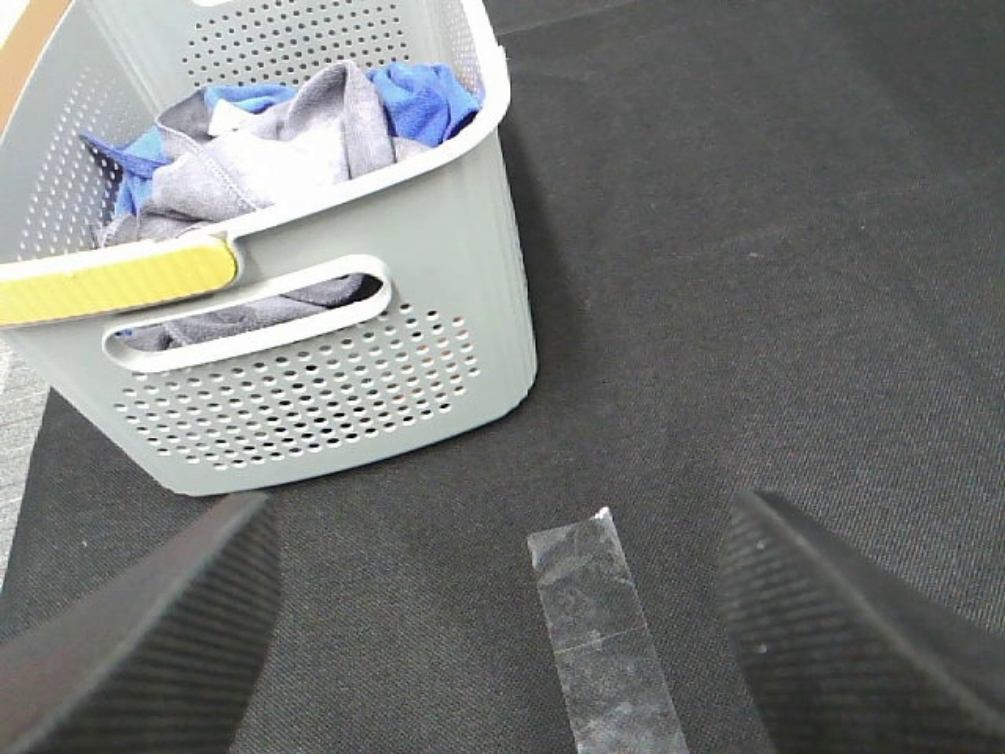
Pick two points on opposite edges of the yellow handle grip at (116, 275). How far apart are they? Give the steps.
True span ≈ 2.5 cm
Endpoints: (112, 248), (122, 312)
Span in the image = √((122 − 112)² + (312 − 248)²) = 65 px
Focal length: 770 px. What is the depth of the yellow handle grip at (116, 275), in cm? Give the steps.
Distance = focal length × true span / span in the image = 770 × 2.5 / 65 = 29.6 cm
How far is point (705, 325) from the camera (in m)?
0.463
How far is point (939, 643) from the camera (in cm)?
7.7
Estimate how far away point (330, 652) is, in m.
0.376
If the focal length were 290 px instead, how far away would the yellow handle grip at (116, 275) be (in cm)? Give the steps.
Distance = focal length × true span / span in the image = 290 × 2.5 / 65 = 11.2 cm
